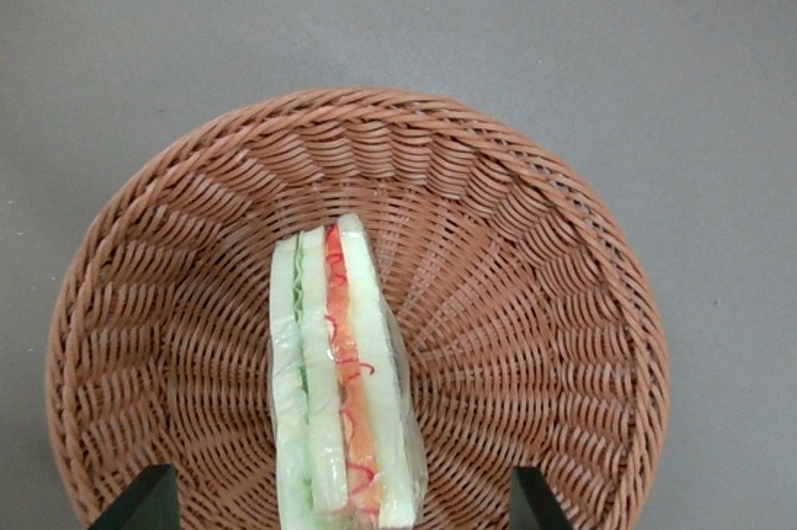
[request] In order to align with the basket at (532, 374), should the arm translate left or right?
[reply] Right
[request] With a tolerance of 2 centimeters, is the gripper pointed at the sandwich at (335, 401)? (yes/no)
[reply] Yes
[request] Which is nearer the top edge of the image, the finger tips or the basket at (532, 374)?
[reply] The basket at (532, 374)
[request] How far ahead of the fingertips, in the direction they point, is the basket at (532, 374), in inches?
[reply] About 5.5 inches
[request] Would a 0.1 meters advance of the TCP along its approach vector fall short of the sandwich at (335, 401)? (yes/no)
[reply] No
